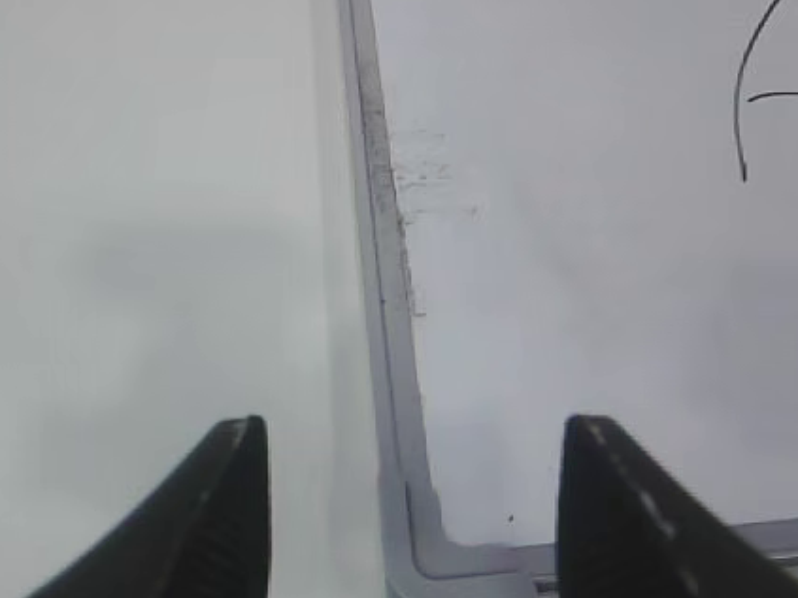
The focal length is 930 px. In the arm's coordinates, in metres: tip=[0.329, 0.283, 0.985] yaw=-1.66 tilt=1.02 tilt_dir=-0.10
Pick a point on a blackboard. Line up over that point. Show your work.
Blackboard: at (585, 289)
Spot straight below the gripper: below the picture
Gap right in the picture ≈ 0.076 m
Gap up in the picture ≈ 0.163 m
Picture right, in the arm's axes = (cos(yaw), sin(yaw)) = (cos(-1.66), sin(-1.66)) = (-0.089, -0.996)
Picture up, in the arm's axes = (-sin(yaw), cos(yaw)) = (0.996, -0.089)
Move = gap right × picture right + gap up × picture up = 0.076 × (-0.089, -0.996) + 0.163 × (0.996, -0.089) = (0.156, -0.090) m
New position = tip + move = (0.329, 0.283) + (0.156, -0.090) = (0.485, 0.193) m
Distance to move = √(0.156² + (-0.090)²) = 0.180 m
Lined up to begin with (within 0.02 m)? 0.180 ≥ 0.02, so no
